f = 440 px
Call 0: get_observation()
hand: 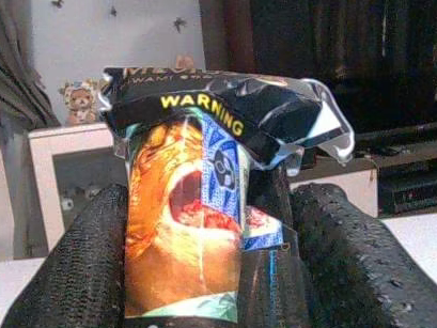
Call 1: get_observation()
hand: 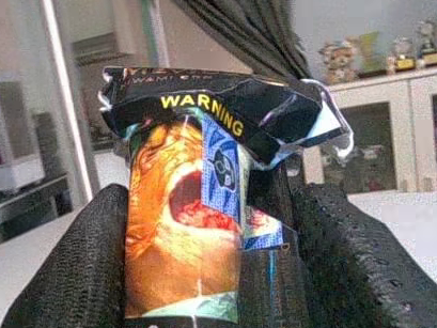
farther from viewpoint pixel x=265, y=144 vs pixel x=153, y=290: pixel x=265, y=144
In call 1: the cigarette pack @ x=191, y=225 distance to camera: 77 millimeters
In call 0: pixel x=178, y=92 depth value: 88 millimeters
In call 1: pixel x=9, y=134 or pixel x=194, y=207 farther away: pixel x=9, y=134
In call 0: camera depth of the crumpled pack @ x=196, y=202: 79 millimeters
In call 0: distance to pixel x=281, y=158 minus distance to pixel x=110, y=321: 32 millimeters
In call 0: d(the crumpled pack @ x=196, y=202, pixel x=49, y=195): 1121 millimeters
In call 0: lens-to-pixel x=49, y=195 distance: 1107 millimeters
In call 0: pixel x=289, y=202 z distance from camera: 94 millimeters
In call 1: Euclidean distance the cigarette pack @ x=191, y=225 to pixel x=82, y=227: 20 millimeters
